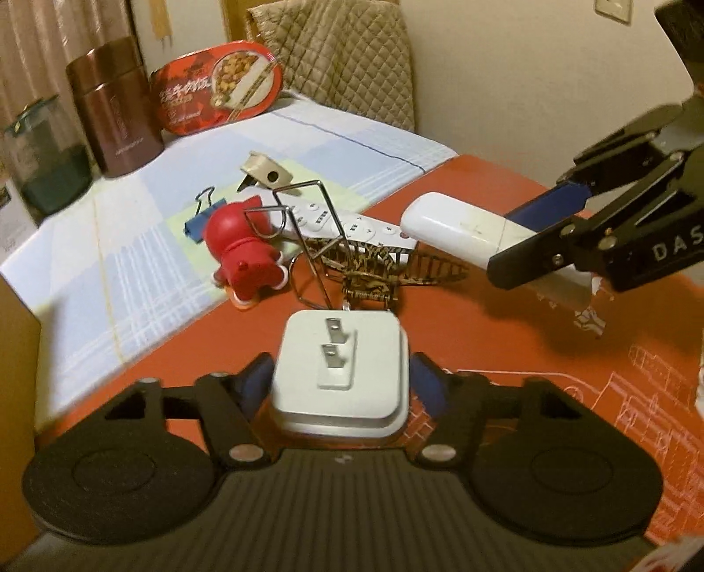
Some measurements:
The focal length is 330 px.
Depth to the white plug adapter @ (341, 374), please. 13.1 centimeters
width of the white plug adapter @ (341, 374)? 5.7 centimeters
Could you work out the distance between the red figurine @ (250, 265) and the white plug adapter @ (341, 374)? 9.0 centimeters
